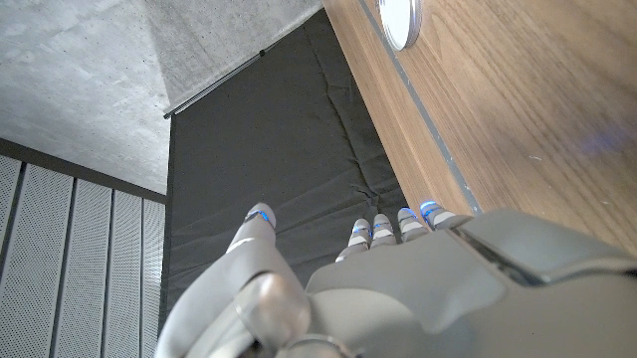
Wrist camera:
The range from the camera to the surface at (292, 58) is 90.8 centimeters.
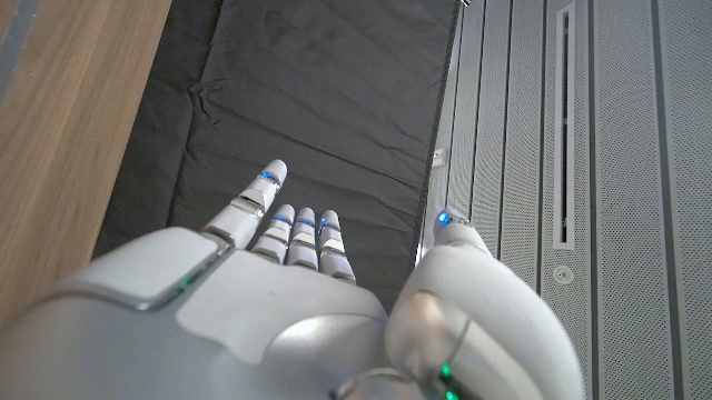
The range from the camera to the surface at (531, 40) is 135.3 centimeters.
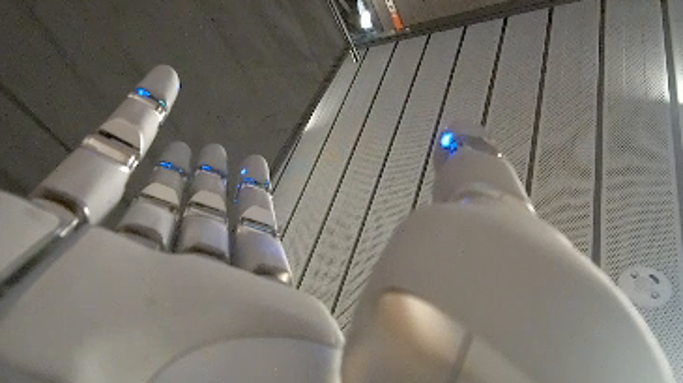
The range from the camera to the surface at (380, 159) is 181.1 centimeters.
